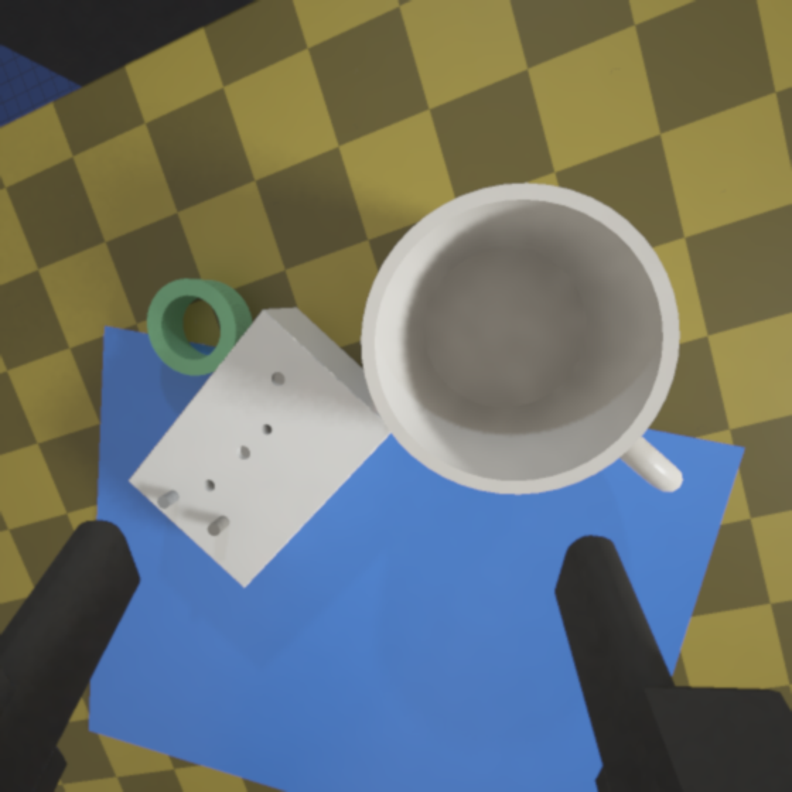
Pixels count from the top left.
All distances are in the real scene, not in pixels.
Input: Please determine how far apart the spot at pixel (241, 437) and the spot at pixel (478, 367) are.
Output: ~117 mm.
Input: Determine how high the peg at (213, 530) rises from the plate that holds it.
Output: ~9 mm.
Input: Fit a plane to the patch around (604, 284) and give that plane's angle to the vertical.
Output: ~4 deg.
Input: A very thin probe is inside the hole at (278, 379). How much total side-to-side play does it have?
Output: ~7 mm.
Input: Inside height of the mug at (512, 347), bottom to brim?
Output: ~87 mm.
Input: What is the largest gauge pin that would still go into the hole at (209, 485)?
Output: ~6 mm.
